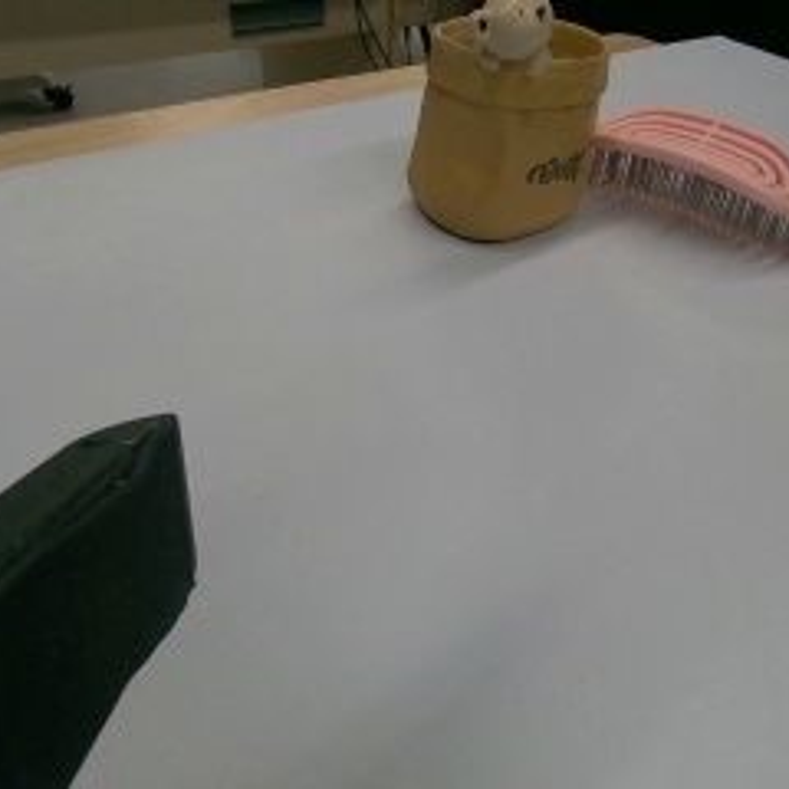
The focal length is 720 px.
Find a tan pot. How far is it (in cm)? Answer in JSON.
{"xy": [504, 123], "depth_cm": 28.5}
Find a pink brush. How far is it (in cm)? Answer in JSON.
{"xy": [678, 156], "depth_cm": 32.7}
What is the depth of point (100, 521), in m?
0.07
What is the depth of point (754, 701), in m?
0.17
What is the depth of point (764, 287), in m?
0.32
